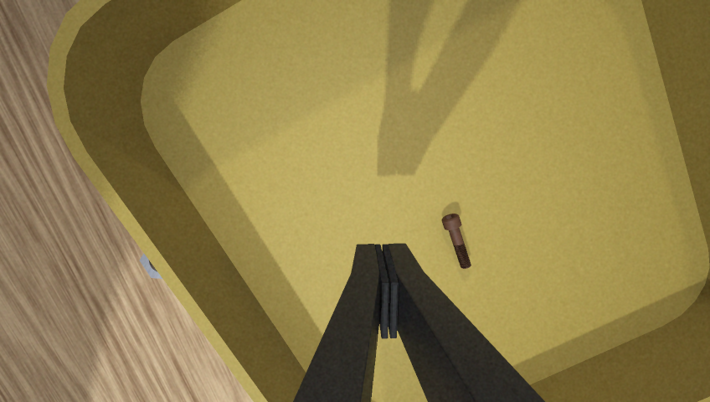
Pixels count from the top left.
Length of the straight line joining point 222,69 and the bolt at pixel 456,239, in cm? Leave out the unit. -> 14.6
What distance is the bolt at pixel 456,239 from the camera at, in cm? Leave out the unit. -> 15.8
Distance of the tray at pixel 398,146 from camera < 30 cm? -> Yes
